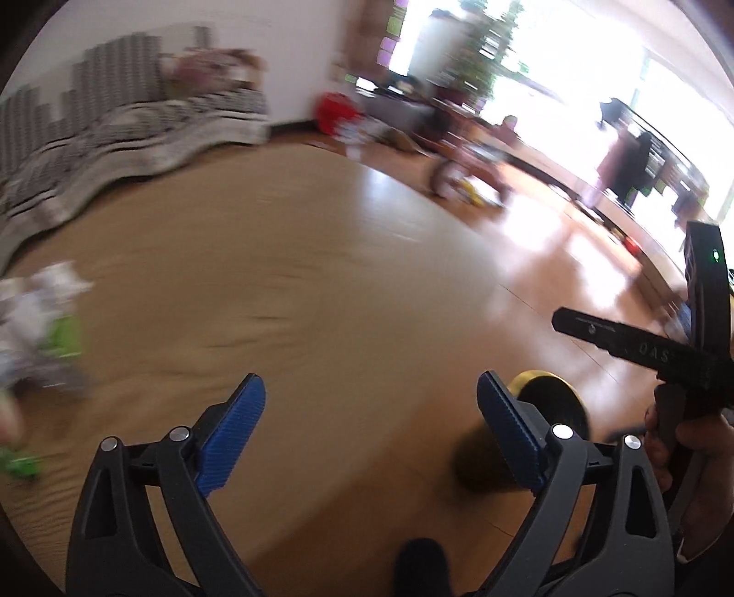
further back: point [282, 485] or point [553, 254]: point [553, 254]
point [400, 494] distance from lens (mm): 507
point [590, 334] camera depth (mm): 147
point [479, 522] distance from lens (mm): 466
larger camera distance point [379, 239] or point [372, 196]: point [372, 196]
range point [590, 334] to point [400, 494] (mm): 547
